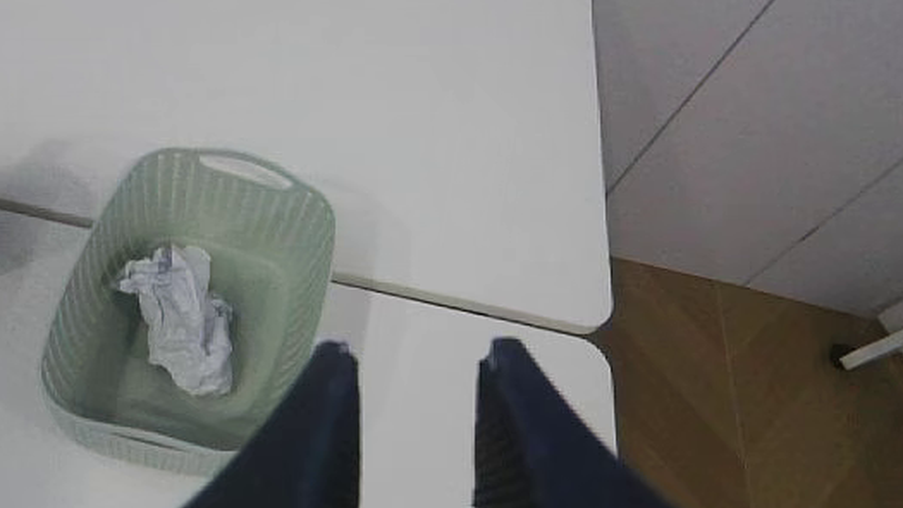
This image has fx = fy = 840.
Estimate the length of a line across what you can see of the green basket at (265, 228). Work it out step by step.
Actual size ≈ 21.8 cm
Edge pixels: (132, 461), (253, 157)
Apparent size = √((253 - 132)² + (461 - 157)²) = 327 px
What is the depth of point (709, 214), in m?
1.537
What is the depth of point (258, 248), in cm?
66.6
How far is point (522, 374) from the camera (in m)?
0.103
